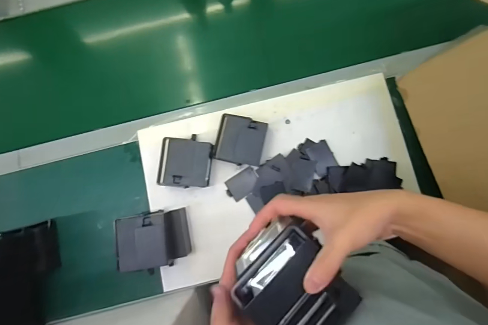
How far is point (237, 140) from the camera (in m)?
0.583
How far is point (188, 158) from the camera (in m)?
0.559
